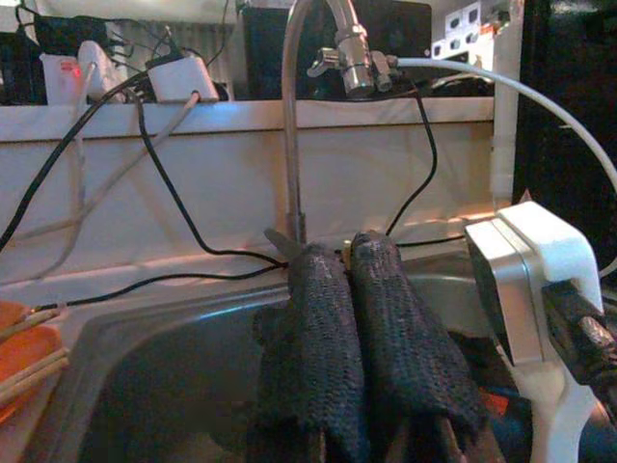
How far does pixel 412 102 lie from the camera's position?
57.8cm

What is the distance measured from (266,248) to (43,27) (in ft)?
1.184

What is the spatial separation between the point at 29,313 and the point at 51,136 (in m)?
0.198

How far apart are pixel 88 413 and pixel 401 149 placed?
51.0 centimetres

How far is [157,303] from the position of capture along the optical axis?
0.464 metres

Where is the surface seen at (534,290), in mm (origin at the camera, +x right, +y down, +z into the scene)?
(65, 18, 113)

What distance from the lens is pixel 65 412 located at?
0.934 ft

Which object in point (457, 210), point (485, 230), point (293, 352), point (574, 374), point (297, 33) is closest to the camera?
point (293, 352)

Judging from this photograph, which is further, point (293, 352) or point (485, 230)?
point (485, 230)

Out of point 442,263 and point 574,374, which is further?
point 442,263

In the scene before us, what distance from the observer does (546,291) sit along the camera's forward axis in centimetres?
11.1

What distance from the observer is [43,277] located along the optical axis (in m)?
0.457

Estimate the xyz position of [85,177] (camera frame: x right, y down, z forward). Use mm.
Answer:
(-259, -60, 443)

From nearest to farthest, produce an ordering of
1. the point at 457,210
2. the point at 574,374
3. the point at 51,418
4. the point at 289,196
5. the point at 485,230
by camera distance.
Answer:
1. the point at 574,374
2. the point at 485,230
3. the point at 51,418
4. the point at 289,196
5. the point at 457,210

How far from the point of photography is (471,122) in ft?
2.023

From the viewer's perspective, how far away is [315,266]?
8.1cm

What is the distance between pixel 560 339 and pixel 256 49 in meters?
0.530

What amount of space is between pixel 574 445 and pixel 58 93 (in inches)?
20.96

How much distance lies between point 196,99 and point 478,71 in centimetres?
30.2

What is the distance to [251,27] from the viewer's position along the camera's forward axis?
526 millimetres

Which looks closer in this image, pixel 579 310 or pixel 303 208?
pixel 579 310

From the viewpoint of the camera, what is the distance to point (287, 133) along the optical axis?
1.546ft

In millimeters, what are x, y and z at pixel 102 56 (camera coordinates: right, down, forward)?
(-231, -193, 427)
